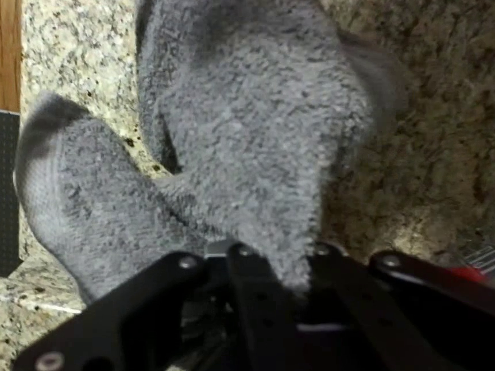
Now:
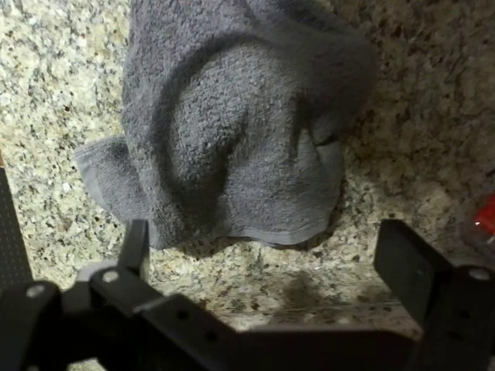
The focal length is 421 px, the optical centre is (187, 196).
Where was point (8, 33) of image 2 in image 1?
[56, 14]
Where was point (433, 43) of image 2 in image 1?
[418, 131]
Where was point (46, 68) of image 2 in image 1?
[81, 54]
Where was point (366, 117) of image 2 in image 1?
[345, 176]
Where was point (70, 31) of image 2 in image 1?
[111, 28]
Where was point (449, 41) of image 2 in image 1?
[432, 133]
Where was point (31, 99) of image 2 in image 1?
[60, 76]
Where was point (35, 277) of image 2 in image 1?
[20, 232]
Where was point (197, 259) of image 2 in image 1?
hidden
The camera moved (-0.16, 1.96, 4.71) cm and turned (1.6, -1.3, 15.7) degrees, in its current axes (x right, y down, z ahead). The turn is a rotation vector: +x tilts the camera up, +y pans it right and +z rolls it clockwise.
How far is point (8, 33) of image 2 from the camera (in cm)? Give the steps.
In image 1: (56, 14)
Lens distortion: small
With the camera's turn undone = (56, 14) rotated by (-1.6, 1.3, -15.7) degrees = (26, 69)
Shift in y = 69 - 33 = 36 px
Pixels from centre = 69 - 196 = -127 px
Depth = (focal length × move down - pixels from centre × move ahead) / shift = (421 × 1.96 - (-127) × 4.71) / 36 = (825.16 - (-598.17)) / 36 = 1423.33 / 36 = 39.5 cm
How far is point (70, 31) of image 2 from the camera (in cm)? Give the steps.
In image 1: (111, 28)
Lens distortion: small
With the camera's turn undone = (111, 28) rotated by (-1.6, 1.3, -15.7) degrees = (81, 67)
Shift in y = 67 - 31 = 36 px
Pixels from centre = 67 - 196 = -129 px
Depth = (focal length × move down - pixels from centre × move ahead) / shift = (421 × 1.96 - (-129) × 4.71) / 36 = (825.16 - (-607.59)) / 36 = 1432.75 / 36 = 39.8 cm
